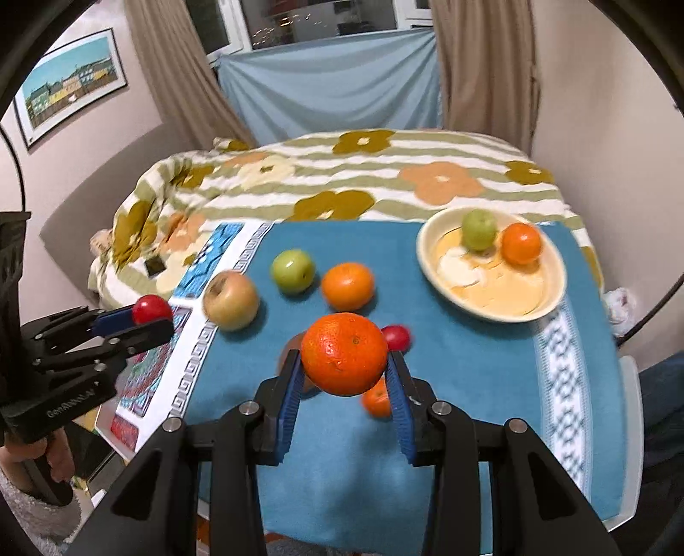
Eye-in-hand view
Work out whether the orange @ (521,242) or the cream bowl @ (551,299) is the more distant one. Reply in plain English.
The more distant is the orange.
Distance, point (175,284) to the green apple @ (478,228)? Reply in plain English.
Approximately 77 centimeters.
What's the distance to the green apple @ (478,228) from the camera position? Reply in plain English.
Looks like 29 centimeters.
How far does point (133,317) sit from the orange @ (521,242)? Reply in plain English.
Straight line: 40 centimeters.
